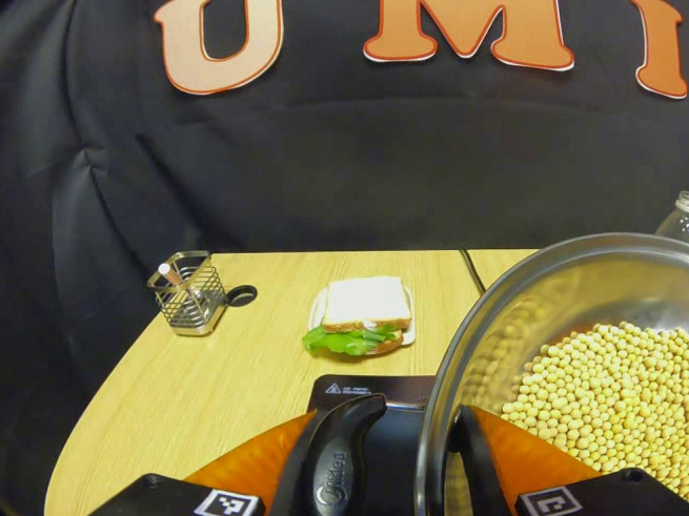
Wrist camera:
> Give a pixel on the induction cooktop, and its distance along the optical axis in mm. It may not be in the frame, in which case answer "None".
(358, 386), 299 mm
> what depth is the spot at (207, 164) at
The spot at (207, 164) sits about 623 mm away.
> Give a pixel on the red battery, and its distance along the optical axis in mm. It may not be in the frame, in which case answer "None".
None
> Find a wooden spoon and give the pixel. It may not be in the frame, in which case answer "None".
None
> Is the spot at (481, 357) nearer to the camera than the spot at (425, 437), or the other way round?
It's the spot at (425, 437).
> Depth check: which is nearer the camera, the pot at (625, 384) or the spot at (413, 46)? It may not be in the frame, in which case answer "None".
The pot at (625, 384), it seems.
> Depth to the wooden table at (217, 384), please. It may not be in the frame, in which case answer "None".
It's 363 mm away.
